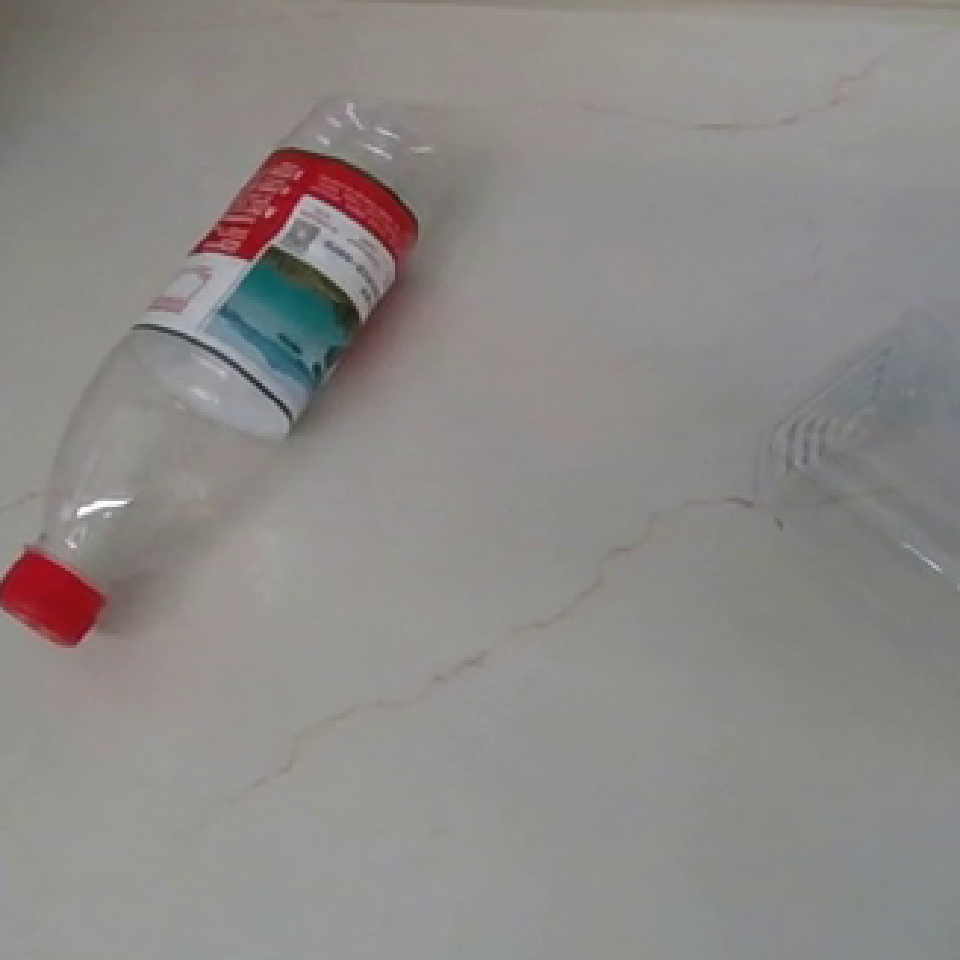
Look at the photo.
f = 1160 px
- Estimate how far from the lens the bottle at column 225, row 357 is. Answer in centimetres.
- Roughly 38.2 cm
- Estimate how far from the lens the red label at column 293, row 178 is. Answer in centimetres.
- Roughly 41.5 cm
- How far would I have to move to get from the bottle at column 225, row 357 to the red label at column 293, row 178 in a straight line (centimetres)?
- Roughly 7.7 cm
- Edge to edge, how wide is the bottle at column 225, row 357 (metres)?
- Roughly 0.062 m
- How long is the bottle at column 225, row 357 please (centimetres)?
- Roughly 22.4 cm
